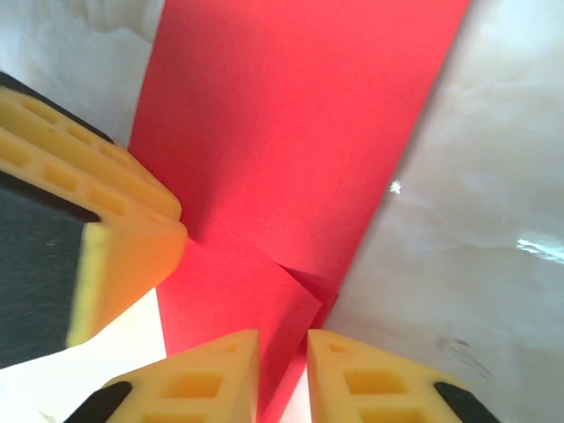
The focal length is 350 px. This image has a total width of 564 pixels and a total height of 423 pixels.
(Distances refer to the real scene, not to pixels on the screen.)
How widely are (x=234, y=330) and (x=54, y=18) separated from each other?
0.145 meters

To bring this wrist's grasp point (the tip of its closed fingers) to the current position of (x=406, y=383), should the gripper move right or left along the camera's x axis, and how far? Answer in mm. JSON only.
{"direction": "right", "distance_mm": 22}

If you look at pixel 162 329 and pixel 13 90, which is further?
pixel 162 329

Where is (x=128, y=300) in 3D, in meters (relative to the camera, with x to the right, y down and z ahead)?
(-0.040, 0.022, 0.090)

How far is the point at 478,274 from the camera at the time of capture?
8.7 cm

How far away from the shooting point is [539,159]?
8.0 cm

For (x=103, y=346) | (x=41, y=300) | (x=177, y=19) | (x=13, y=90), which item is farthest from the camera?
(x=103, y=346)

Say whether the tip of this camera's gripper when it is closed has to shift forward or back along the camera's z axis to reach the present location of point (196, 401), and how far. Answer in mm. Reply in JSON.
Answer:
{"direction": "back", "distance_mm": 35}

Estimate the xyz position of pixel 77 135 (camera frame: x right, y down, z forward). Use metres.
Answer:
(-0.062, -0.024, 0.105)

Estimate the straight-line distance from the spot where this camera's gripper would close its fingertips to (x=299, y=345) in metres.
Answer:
0.015

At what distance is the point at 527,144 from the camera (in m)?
0.080

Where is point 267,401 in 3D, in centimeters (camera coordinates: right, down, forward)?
(-0.5, 6.1, 11.2)

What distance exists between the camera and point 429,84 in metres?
0.087

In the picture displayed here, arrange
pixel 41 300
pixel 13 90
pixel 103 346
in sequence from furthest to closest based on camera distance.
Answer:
pixel 103 346 > pixel 13 90 > pixel 41 300

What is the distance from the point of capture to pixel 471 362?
8.9 cm

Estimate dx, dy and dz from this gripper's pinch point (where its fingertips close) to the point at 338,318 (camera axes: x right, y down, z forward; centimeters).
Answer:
(1.6, -0.5, 0.9)

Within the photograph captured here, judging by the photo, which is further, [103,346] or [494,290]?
[103,346]

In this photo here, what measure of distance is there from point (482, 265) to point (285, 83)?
0.074 metres

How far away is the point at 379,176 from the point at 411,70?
2.8 centimetres

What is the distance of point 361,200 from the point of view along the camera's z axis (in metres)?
0.096

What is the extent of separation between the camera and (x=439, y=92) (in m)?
0.087

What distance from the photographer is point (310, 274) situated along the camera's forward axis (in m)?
0.104

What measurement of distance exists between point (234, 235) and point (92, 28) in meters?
0.101

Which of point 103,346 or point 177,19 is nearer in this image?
point 177,19

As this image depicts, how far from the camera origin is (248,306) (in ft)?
0.371

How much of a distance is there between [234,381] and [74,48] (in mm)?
144
